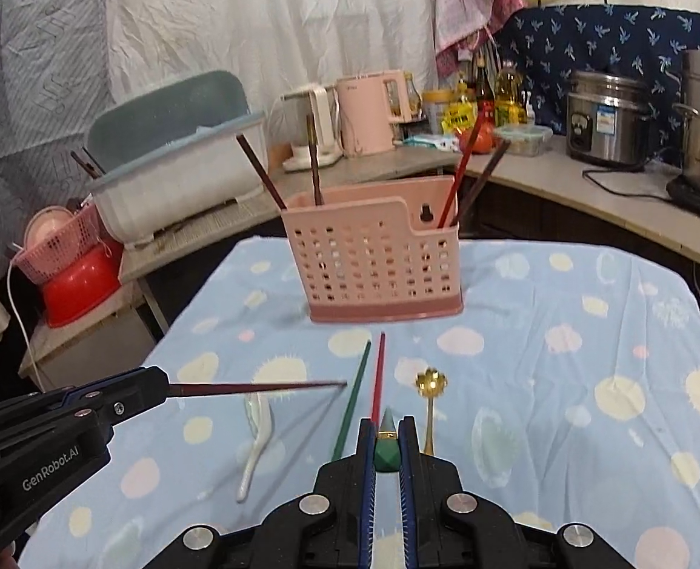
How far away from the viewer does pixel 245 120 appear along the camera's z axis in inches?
27.68

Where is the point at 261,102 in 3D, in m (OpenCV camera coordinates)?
(-0.259, -0.524, 0.969)

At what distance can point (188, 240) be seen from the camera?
2.178 ft

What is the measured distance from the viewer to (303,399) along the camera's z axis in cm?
35.0

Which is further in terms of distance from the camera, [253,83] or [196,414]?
[253,83]

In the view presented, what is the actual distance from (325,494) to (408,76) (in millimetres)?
1297

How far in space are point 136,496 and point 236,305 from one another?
0.302 metres

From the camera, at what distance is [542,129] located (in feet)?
3.033

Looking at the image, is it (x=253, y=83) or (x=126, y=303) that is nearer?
(x=126, y=303)

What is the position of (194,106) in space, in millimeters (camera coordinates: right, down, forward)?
(-389, -451, 804)

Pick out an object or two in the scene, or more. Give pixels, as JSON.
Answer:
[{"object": "dark red chopstick", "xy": [259, 388]}]

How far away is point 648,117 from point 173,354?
3.741 feet

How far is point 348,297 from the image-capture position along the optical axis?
436mm

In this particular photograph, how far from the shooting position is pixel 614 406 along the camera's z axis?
0.823ft

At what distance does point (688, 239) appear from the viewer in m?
0.445

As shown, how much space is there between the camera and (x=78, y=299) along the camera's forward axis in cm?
69.6

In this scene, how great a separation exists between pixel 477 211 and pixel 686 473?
0.939m
